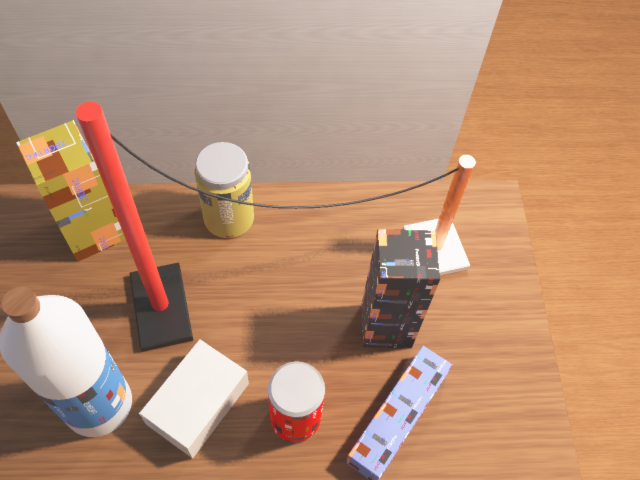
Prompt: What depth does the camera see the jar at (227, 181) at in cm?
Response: about 92.7cm

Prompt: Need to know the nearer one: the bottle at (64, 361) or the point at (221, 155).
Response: the bottle at (64, 361)

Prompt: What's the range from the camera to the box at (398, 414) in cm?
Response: about 88.4cm

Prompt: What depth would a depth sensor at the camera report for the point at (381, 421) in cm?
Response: about 87.9cm

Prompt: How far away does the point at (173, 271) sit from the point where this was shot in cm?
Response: about 100.1cm

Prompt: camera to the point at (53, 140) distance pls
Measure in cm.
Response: about 88.3cm

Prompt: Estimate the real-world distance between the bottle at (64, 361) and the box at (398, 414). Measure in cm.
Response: about 41.0cm

